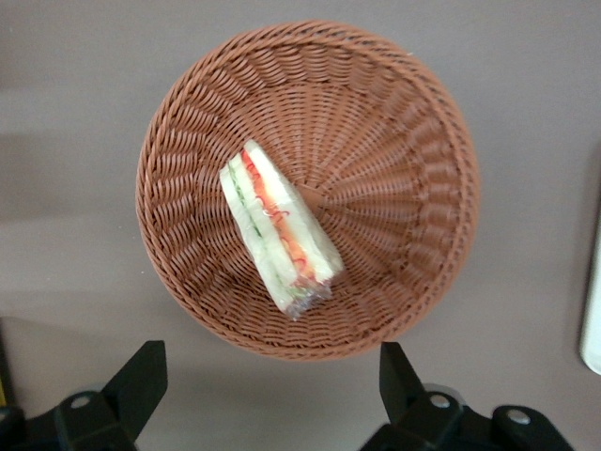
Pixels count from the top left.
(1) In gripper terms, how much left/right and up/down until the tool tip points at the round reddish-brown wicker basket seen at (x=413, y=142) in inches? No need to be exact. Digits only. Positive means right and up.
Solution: [4, 4]
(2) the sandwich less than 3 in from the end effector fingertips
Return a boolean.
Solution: False
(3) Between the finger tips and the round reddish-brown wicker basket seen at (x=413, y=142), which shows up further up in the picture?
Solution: The round reddish-brown wicker basket seen at (x=413, y=142)
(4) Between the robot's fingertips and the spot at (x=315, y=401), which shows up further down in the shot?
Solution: The spot at (x=315, y=401)
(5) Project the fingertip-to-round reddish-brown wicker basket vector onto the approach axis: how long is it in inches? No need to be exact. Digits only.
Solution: 7
